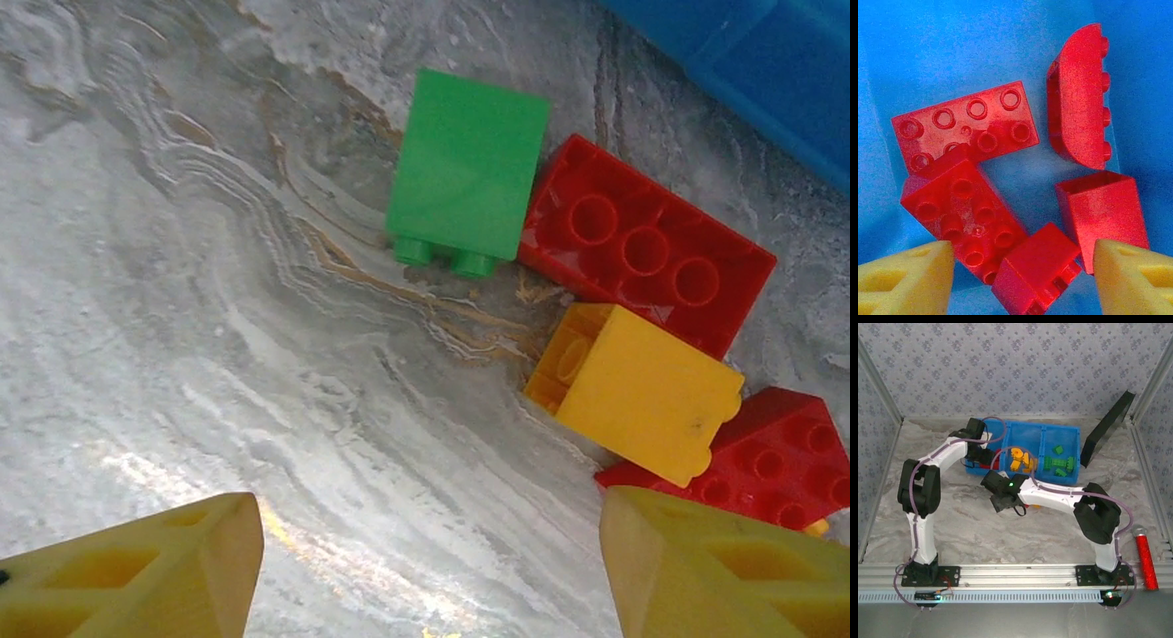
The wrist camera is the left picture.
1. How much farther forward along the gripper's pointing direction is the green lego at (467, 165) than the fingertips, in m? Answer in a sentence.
The axial distance from the jaws to the green lego at (467, 165) is 0.054 metres.
